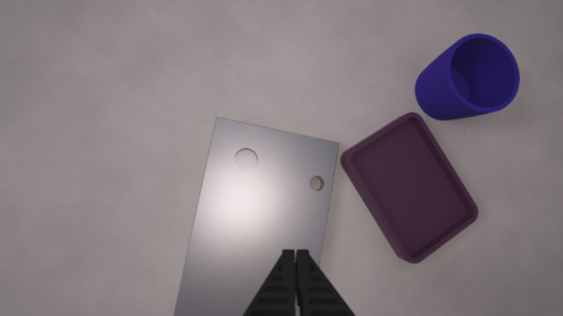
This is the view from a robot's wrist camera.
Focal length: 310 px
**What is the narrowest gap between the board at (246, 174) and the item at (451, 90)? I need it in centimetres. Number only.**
8

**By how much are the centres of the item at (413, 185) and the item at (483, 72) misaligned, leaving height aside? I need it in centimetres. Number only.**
9

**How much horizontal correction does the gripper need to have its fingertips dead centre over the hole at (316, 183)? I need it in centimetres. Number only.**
5

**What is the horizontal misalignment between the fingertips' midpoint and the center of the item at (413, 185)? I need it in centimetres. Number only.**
11

